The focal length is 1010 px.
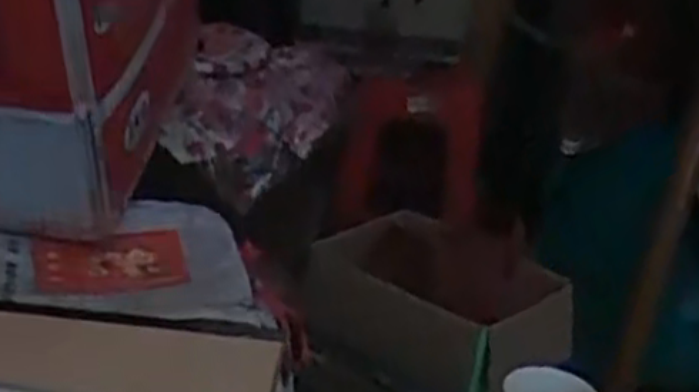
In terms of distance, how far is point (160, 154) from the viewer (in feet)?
4.710

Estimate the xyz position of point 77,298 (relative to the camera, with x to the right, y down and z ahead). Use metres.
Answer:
(-0.339, 0.128, 1.250)

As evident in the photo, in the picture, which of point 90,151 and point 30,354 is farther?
point 90,151

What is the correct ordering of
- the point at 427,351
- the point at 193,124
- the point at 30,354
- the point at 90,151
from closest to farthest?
1. the point at 30,354
2. the point at 90,151
3. the point at 193,124
4. the point at 427,351

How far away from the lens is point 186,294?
1269 millimetres

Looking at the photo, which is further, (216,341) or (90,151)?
(90,151)

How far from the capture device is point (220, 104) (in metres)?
1.514

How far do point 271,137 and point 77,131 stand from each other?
18.59 inches

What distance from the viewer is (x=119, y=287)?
1259 mm

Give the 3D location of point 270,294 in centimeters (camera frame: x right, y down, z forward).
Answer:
(-10.6, 13.1, 133.2)

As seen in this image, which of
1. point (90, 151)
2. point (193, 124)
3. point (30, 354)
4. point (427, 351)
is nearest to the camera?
point (30, 354)

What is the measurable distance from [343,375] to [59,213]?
548 millimetres

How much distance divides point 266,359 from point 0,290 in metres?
0.509

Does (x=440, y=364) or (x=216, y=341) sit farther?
(x=440, y=364)

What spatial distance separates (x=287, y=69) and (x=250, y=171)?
0.298 meters

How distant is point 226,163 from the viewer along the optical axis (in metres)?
1.515

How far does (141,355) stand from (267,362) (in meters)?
0.104

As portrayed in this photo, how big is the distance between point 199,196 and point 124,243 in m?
0.243

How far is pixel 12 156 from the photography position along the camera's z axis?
1.150m

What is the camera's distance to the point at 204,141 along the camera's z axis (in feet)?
4.845

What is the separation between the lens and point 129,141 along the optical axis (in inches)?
54.92

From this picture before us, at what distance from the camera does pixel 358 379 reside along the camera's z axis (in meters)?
1.592

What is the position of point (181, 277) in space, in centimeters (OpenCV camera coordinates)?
(-21.2, 10.3, 127.0)
